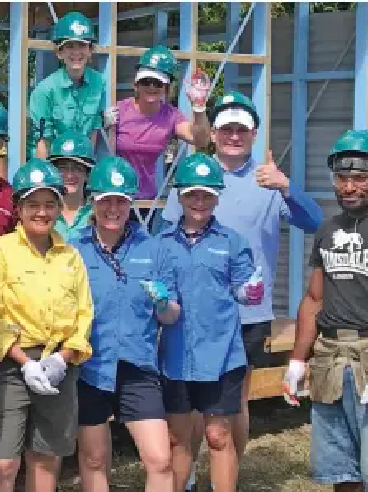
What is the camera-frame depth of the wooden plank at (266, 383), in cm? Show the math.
Edge pixels: (249, 383), (282, 383)
Physical size across the line of sight ≈ 20.2 cm
Size in the image = 282 - 249 = 33 px
Focal length ≈ 1190 px
Depth = focal length · physical size / size in the image = 1190 · 20.2 / 33 = 728.4 cm
